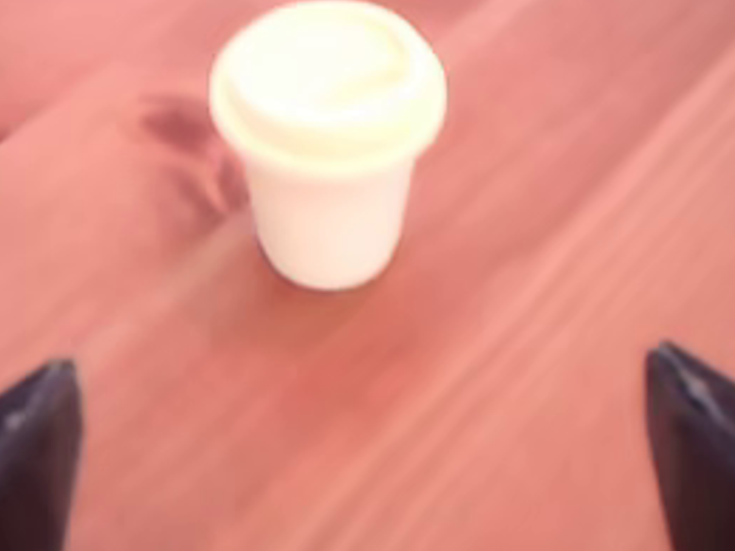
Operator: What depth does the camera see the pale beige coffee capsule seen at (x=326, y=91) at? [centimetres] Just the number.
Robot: 19.3
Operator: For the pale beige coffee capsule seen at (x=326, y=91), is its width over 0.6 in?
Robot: yes
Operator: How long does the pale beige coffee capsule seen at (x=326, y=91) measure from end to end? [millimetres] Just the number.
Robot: 46
